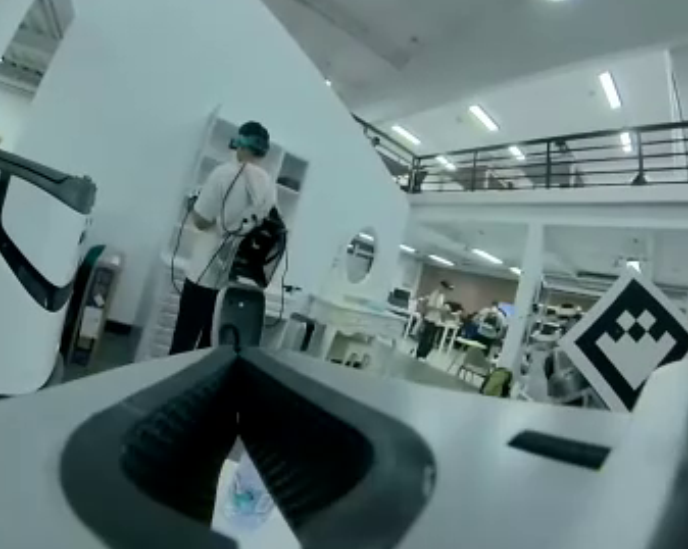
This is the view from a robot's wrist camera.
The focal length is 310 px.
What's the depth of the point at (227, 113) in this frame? The point at (227, 113) lies at roughly 212 centimeters from the camera.
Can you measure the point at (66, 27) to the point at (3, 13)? Measured point to point, the point at (66, 27) and the point at (3, 13) are 130 centimeters apart.
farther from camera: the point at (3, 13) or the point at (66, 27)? Comparing the point at (66, 27) and the point at (3, 13), the more distant object is the point at (66, 27).
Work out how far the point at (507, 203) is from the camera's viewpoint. The camera depth at the point at (507, 203) is 473 centimeters.
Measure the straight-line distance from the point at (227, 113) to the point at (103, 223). distance from the point at (227, 113) to the point at (103, 223) is roughly 134 centimeters
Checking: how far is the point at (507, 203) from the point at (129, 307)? The Euclidean distance from the point at (507, 203) to the point at (129, 307) measures 510 centimeters.
